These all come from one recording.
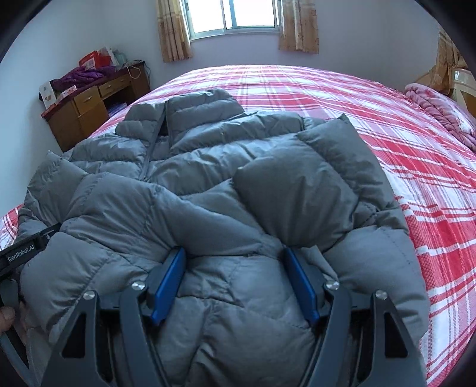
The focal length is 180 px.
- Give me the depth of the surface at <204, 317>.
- About 73 mm.
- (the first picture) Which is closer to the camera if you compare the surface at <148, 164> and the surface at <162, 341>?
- The surface at <162, 341> is nearer the lens.
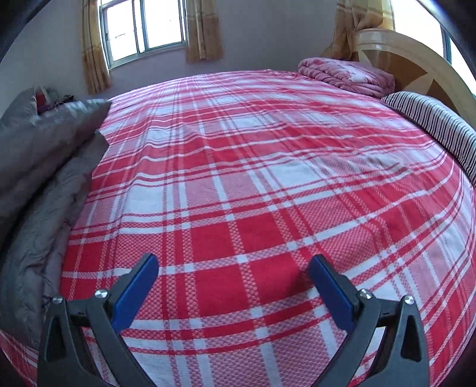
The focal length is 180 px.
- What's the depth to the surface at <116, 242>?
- Approximately 142 mm.
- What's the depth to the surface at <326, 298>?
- Maybe 79 mm.
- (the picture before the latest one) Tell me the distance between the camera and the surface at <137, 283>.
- Close to 71 mm.
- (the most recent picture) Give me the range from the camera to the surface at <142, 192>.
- Roughly 188 mm from the viewpoint.
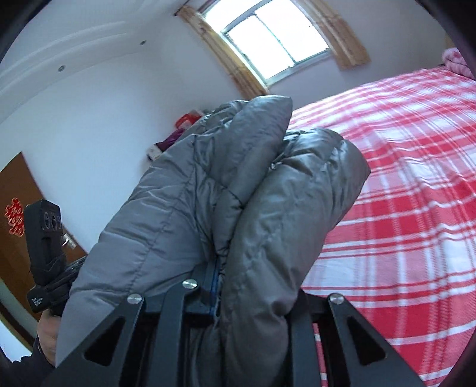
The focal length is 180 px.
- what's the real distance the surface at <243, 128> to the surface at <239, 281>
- Looks like 98 mm.
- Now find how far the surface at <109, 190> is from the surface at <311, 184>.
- 1982 mm
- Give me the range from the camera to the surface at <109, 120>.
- The camera is 1602 mm from the surface at <109, 120>.
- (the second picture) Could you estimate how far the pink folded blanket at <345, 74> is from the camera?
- The camera is 633 mm from the pink folded blanket at <345, 74>.
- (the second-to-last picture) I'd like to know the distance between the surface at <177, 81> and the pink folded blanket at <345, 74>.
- Straight line: 962 mm.
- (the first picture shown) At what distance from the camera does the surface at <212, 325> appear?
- About 69 mm.
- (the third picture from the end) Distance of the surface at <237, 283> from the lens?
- 86 mm from the camera.
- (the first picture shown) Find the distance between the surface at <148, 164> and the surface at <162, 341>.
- About 182 mm, straight-line.
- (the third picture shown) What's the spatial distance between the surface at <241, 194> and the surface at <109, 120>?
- Roughly 2287 mm in a straight line.
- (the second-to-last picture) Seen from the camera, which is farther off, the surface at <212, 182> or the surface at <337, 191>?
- Farther: the surface at <212, 182>
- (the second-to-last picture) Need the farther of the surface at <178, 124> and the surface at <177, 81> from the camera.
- Farther: the surface at <177, 81>
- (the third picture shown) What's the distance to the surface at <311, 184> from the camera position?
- I'd estimate 89 mm.
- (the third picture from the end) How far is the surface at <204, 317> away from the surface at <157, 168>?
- The distance is about 148 mm.
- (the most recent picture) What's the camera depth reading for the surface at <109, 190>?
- Depth: 1572 mm.
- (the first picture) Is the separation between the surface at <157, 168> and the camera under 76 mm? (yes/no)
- no
